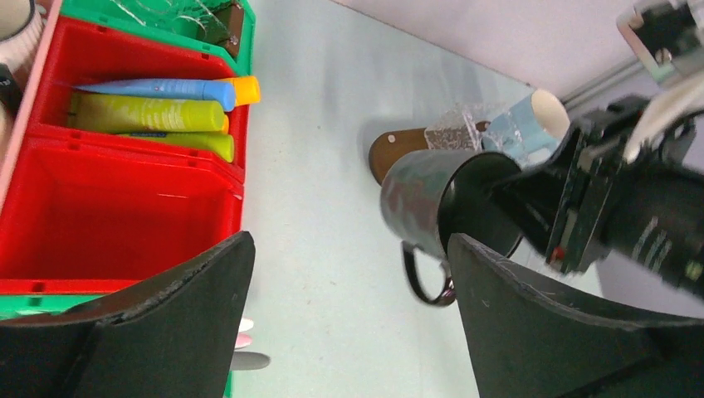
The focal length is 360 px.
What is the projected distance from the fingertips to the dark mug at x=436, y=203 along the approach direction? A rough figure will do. approximately 0.07 meters
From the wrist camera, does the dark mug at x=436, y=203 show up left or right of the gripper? right
